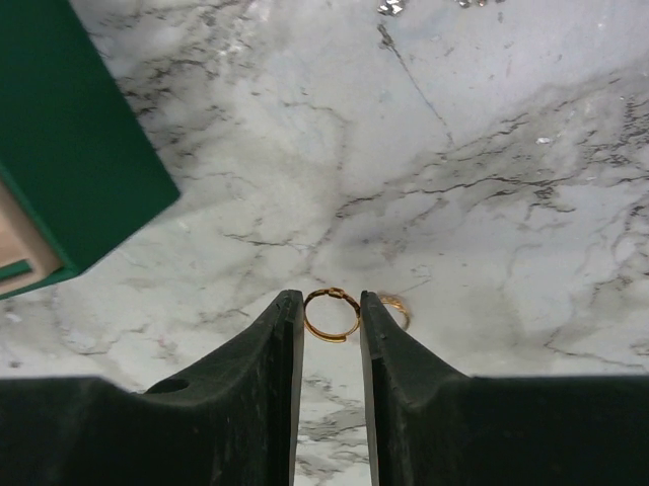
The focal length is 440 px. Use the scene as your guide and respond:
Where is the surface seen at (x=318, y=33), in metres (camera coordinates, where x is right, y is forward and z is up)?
(-0.002, 0.136, 0.065)

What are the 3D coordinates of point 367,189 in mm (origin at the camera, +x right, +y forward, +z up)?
(16, 158, 19)

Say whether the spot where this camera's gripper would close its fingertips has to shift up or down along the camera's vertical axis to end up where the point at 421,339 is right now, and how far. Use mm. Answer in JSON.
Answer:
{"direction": "down", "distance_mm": 21}

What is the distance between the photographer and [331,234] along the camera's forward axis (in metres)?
0.170

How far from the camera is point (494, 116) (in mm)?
136

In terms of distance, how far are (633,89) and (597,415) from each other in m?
0.130

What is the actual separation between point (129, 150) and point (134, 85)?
23 mm

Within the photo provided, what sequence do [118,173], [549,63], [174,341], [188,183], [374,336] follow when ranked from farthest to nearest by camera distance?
[174,341] → [188,183] → [118,173] → [549,63] → [374,336]

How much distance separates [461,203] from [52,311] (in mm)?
207

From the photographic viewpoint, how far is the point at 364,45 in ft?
0.441

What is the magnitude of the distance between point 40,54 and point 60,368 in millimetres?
183

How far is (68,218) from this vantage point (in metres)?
0.130

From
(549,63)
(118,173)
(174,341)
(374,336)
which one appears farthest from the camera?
(174,341)

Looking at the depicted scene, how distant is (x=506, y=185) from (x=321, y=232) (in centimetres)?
6.9

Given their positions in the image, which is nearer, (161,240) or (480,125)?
(480,125)

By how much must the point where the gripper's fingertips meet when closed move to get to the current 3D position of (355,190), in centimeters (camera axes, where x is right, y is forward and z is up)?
(0.9, 1.0, 3.9)

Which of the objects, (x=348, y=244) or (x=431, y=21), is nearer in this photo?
(x=431, y=21)

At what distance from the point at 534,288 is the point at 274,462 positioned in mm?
118

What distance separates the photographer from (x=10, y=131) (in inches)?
4.75

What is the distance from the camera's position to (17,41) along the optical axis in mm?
129

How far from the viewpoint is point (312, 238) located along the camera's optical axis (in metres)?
0.172

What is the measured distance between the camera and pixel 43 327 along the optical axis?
0.777ft

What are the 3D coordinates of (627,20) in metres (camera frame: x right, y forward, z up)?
(0.083, 0.116, 0.061)

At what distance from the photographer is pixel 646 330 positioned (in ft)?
0.520

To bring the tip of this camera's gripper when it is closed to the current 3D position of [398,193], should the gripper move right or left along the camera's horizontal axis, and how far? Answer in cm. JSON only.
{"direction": "right", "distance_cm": 2.4}

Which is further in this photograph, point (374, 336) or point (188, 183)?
point (188, 183)

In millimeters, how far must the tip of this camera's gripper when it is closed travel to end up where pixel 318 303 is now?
39
